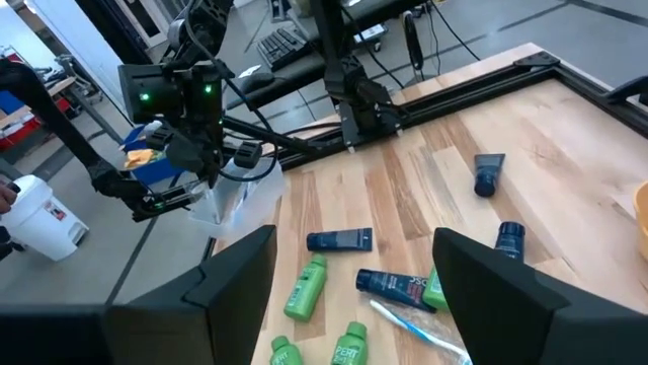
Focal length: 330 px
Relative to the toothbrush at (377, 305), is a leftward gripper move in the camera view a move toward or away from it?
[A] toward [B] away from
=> [B] away from
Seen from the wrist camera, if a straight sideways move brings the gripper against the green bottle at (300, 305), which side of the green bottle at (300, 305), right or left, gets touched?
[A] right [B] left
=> [A] right
